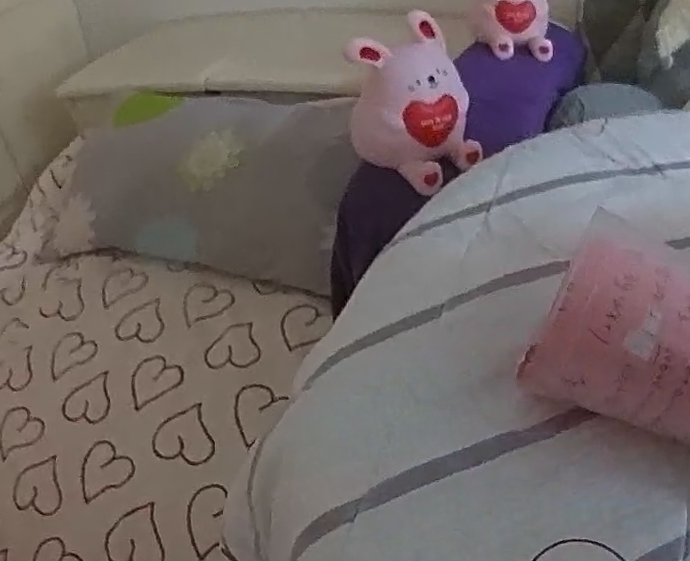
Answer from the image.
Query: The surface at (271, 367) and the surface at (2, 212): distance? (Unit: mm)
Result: ~1269 mm
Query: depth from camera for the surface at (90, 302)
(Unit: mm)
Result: ~969 mm
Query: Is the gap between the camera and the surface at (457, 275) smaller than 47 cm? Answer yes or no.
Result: Yes
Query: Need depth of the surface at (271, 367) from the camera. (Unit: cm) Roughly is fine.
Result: ~80 cm
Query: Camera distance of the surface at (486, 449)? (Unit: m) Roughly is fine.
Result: ~0.19 m
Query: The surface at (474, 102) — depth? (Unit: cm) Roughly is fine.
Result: ~70 cm
